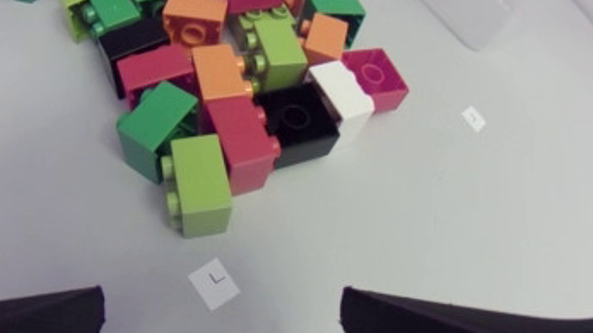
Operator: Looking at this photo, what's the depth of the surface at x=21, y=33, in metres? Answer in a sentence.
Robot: The surface at x=21, y=33 lies at roughly 0.192 m from the camera.
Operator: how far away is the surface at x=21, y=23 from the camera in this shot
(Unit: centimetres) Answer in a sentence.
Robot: From the lens, the surface at x=21, y=23 is about 19.6 cm away.
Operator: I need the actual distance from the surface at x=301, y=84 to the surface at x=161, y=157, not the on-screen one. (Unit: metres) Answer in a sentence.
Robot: From the surface at x=301, y=84 to the surface at x=161, y=157 it is 0.082 m.
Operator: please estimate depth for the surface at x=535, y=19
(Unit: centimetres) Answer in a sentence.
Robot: The surface at x=535, y=19 sits 36.2 cm from the camera.
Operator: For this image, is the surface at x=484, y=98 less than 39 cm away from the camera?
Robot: Yes
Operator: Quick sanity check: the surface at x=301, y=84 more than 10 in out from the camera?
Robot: No
